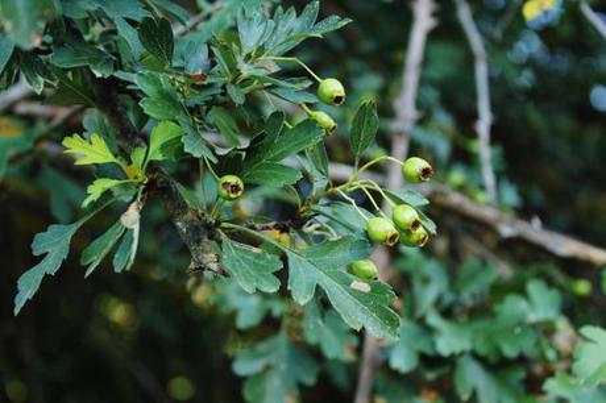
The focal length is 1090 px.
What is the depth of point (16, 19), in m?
0.30
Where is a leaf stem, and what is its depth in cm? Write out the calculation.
Pixel: (254, 235)
Edges: (221, 223), (289, 249)
Apparent size = √((289 - 221)² + (249 - 223)²) = 73 px
True size ≈ 2.4 cm
Distance from the camera = focal length × true size / apparent size = 1090 × 2.4 / 73 = 35.8 cm
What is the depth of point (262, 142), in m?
0.36
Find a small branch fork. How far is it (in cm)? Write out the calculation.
Pixel: (161, 181)
Edges: (90, 73), (219, 273)
Apparent size = √((219 - 90)² + (273 - 73)²) = 238 px
True size ≈ 8.0 cm
Distance from the camera = focal length × true size / apparent size = 1090 × 8.0 / 238 = 36.6 cm
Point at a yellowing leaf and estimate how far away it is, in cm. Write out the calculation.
Pixel: (88, 150)
Edges: (62, 142), (119, 161)
Apparent size = √((119 - 62)² + (161 - 142)²) = 60 px
True size ≈ 2.0 cm
Distance from the camera = focal length × true size / apparent size = 1090 × 2.0 / 60 = 36.3 cm
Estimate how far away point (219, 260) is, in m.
0.35
